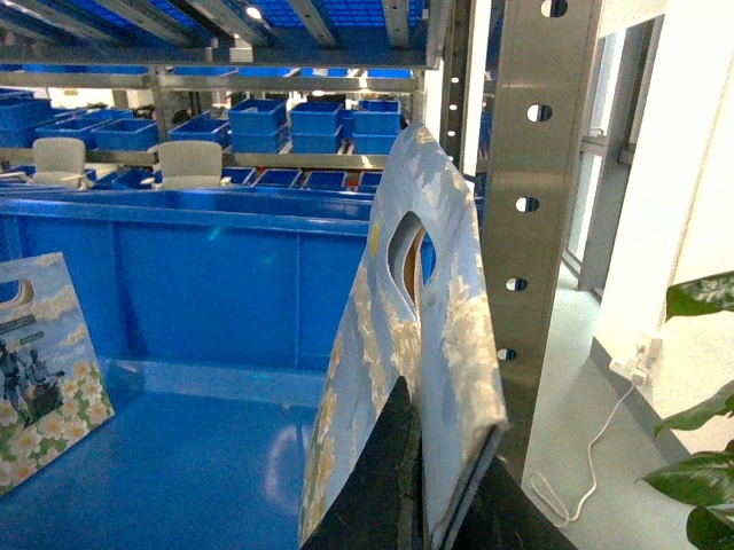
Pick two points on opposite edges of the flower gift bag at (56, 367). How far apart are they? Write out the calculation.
True size ~ 16.3 cm
Edges: (56, 253), (56, 456)
Apparent size = 456 - 253 = 203 px
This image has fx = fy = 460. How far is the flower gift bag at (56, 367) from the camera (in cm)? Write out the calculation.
Depth = focal length * true size / apparent size = 460 * 16.3 / 203 = 36.9 cm
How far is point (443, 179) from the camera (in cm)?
10.1
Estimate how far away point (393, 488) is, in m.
0.067
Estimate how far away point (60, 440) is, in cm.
36.2
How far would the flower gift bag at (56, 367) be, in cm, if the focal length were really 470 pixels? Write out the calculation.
Depth = focal length * true size / apparent size = 470 * 16.3 / 203 = 37.7 cm
